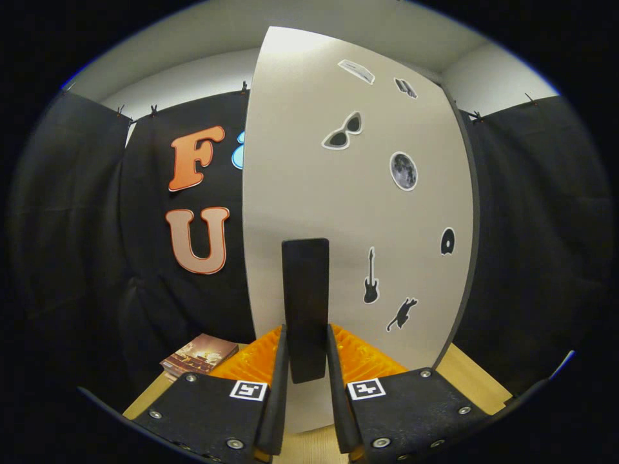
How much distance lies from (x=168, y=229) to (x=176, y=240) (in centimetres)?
6.8

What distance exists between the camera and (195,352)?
0.488m

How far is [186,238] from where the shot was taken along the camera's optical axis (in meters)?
0.703

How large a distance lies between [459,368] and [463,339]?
534mm

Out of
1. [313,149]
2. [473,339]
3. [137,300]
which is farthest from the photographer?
[473,339]

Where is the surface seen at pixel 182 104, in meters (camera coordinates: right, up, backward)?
(-0.628, 0.741, -0.719)

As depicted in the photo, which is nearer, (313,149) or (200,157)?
(313,149)

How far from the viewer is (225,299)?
0.716 meters

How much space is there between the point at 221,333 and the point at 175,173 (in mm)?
770

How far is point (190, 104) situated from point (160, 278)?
948 mm

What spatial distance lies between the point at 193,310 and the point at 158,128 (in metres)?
0.992

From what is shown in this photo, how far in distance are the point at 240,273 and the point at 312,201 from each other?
648 mm

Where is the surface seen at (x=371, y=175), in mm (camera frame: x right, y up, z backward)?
(50, 54, -163)

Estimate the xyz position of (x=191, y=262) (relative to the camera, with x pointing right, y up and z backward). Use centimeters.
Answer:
(-44.9, -12.9, -71.0)

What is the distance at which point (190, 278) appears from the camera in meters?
0.716

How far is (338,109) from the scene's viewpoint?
148 millimetres

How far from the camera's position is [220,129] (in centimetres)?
70.4

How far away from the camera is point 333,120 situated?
0.147m

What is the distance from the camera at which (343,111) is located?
0.490ft

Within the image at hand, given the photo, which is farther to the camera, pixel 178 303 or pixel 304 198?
pixel 178 303

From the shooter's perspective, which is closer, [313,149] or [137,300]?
[313,149]

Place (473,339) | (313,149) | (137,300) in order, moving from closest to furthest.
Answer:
(313,149) < (137,300) < (473,339)

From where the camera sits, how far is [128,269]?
0.694m
